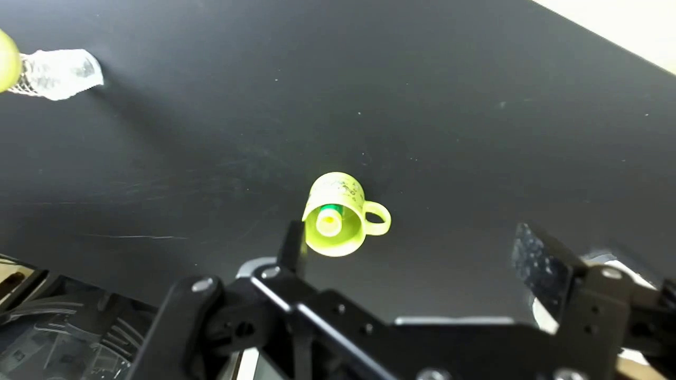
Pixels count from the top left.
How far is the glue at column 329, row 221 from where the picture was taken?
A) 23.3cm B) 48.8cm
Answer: B
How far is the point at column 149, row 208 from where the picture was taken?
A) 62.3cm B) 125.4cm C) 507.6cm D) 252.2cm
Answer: A
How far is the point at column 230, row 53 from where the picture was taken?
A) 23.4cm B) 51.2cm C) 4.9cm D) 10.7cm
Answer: B
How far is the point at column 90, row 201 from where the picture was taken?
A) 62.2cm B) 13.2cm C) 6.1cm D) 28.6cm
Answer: A
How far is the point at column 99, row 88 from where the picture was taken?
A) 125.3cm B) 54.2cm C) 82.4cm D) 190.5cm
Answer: B
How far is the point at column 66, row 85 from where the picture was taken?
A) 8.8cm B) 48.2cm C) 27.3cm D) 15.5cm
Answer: B
